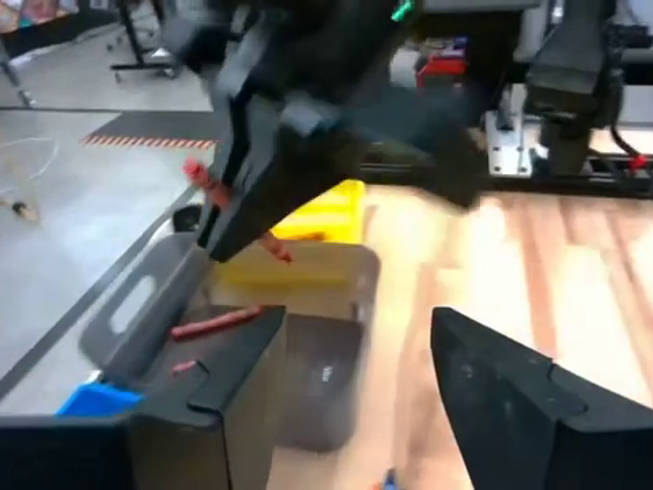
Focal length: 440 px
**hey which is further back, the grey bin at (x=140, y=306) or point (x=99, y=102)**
point (x=99, y=102)

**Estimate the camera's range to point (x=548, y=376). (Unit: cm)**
7.0 centimetres

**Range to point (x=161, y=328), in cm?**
38.2 centimetres

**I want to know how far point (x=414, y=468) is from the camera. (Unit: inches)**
11.4 inches

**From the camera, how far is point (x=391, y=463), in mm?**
292 millimetres

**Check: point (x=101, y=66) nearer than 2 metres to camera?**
no

